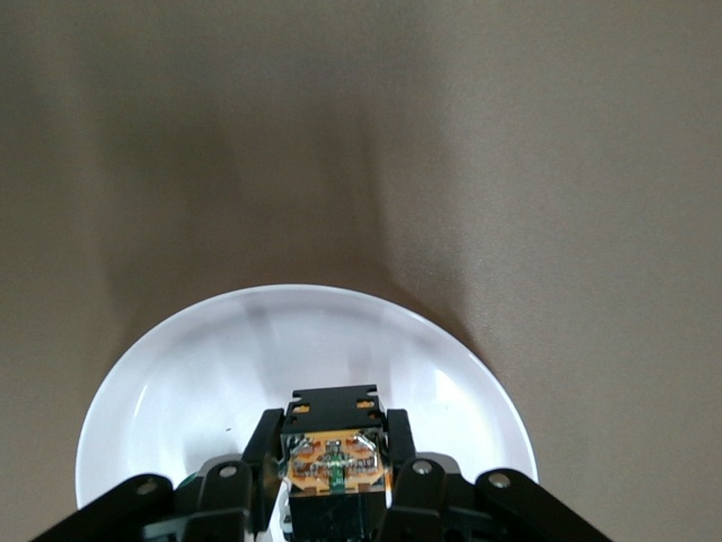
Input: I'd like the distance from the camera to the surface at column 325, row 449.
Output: Approximately 142 millimeters
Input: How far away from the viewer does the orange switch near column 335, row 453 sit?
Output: Approximately 142 millimeters
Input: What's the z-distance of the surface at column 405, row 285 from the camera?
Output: Approximately 173 millimeters
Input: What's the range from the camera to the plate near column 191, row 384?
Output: Approximately 177 millimeters
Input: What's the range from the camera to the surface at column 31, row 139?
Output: Approximately 166 millimeters
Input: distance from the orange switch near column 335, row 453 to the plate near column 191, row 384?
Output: Approximately 71 millimeters
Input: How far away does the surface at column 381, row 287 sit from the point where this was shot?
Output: Approximately 173 millimeters
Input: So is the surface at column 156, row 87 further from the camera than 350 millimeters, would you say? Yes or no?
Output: No
